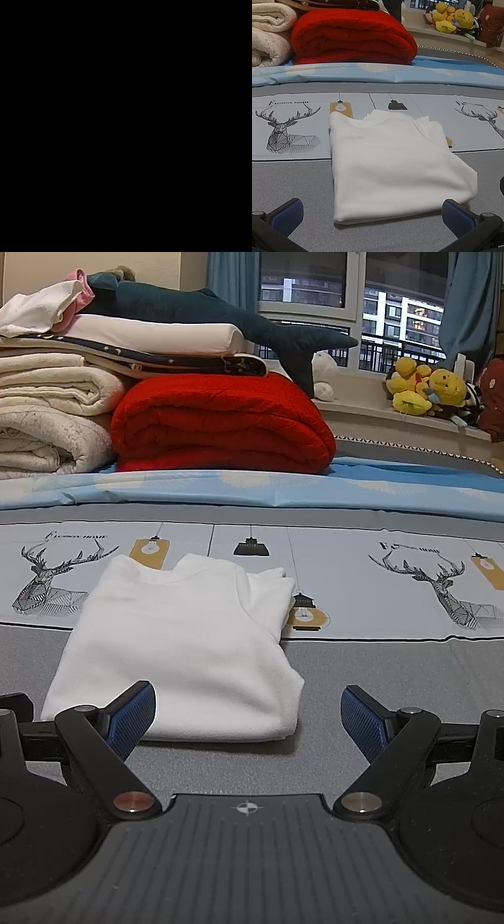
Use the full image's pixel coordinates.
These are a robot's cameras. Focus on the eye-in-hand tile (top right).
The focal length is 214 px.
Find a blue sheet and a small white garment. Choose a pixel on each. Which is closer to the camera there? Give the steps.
Blue sheet: pixel (351, 75), depth ≈ 77.5 cm
Small white garment: pixel (394, 164), depth ≈ 35.5 cm
Compare the depths: 35.5 < 77.5
Closer to the camera: small white garment
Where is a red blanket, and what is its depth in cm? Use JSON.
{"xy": [354, 37], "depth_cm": 82.9}
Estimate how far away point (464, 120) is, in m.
0.611
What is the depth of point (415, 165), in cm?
35.6
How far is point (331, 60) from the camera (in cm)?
88.6
